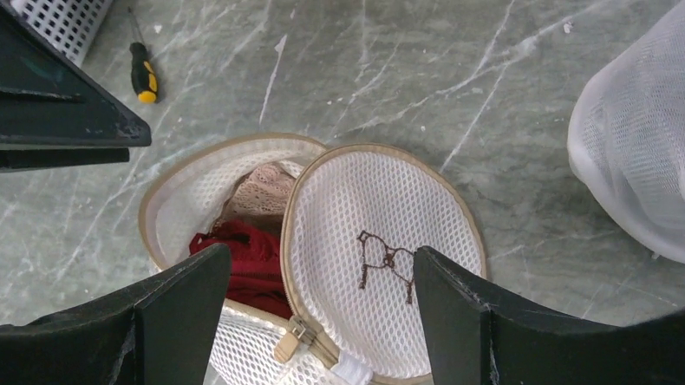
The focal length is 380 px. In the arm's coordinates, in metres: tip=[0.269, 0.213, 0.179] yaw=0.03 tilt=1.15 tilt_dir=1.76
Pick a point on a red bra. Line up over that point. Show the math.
Red bra: pixel (244, 257)
Going straight down, the gripper lands at: (381, 272)
Gap right in the image ≈ -0.070 m
Gap up in the image ≈ 0.007 m
Image right, in the arm's axes = (cos(yaw), sin(yaw)) = (cos(0.03), sin(0.03)) = (1.000, 0.030)
Image up, in the arm's axes = (-sin(yaw), cos(yaw)) = (-0.030, 1.000)
Move = gap right × image right + gap up × image up = -0.070 × (1.000, 0.030) + 0.007 × (-0.030, 1.000) = (-0.070, 0.005) m
Target = tip + move = (0.269, 0.213) + (-0.070, 0.005) = (0.199, 0.218) m
Length of the move = √((-0.070)² + 0.005²) = 0.070 m
Lined up before the move (within 0.02 m)? 0.070 ≥ 0.02, so no
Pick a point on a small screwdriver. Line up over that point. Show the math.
Small screwdriver: pixel (144, 74)
Going straight down, the gripper lands at: (381, 272)
Gap right in the image ≈ -0.267 m
Gap up in the image ≈ 0.226 m
Image right, in the arm's axes = (cos(yaw), sin(yaw)) = (cos(0.03), sin(0.03)) = (1.000, 0.030)
Image up, in the arm's axes = (-sin(yaw), cos(yaw)) = (-0.030, 1.000)
Move = gap right × image right + gap up × image up = -0.267 × (1.000, 0.030) + 0.226 × (-0.030, 1.000) = (-0.274, 0.218) m
Target = tip + move = (0.269, 0.213) + (-0.274, 0.218) = (-0.005, 0.431) m
Length of the move = √((-0.274)² + 0.218²) = 0.350 m
Lined up before the move (within 0.02 m)? 0.350 ≥ 0.02, so no
